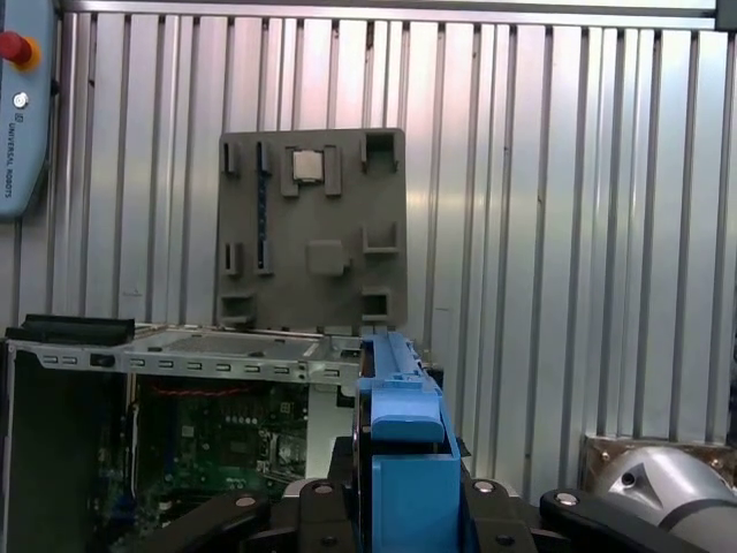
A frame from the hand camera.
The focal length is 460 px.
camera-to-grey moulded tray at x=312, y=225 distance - 0.507 meters
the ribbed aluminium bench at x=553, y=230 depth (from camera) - 0.509 meters
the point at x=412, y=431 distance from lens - 0.116 meters
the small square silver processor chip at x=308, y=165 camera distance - 0.497 meters
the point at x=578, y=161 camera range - 0.508 meters
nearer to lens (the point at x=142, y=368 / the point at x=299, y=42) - the point at x=142, y=368
